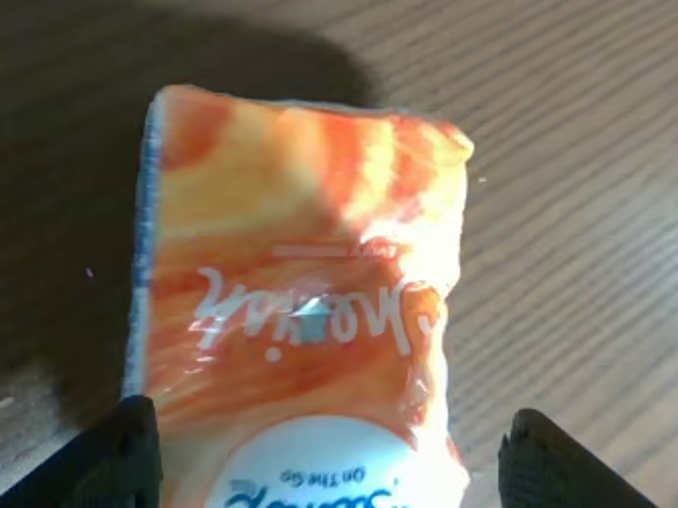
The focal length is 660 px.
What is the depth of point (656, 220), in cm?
18.0
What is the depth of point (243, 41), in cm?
12.4
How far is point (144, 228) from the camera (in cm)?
9.4
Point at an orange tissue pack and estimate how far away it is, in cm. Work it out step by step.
Position in the image: (295, 269)
Endpoints: (132, 329), (443, 332)
Size in pixels = sqrt((443 - 132)^2 + (332 - 329)^2) = 311 px
Physical size: about 4.9 cm
Depth = focal length * physical size / size in pixels = 660 * 4.9 / 311 = 10.4 cm
